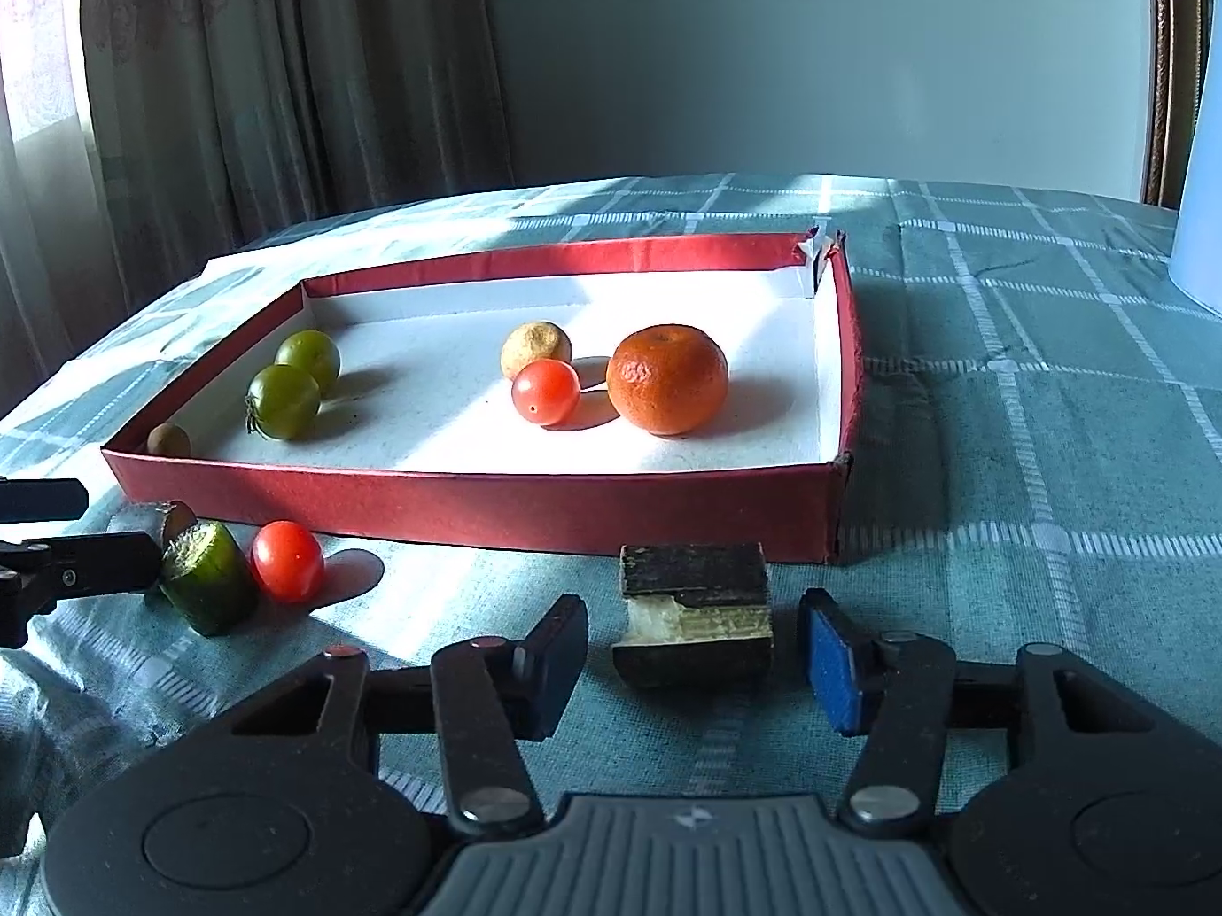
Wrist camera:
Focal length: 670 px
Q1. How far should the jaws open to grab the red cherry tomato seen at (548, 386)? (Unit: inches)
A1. 1.0

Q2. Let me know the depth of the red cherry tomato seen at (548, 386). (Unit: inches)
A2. 9.6

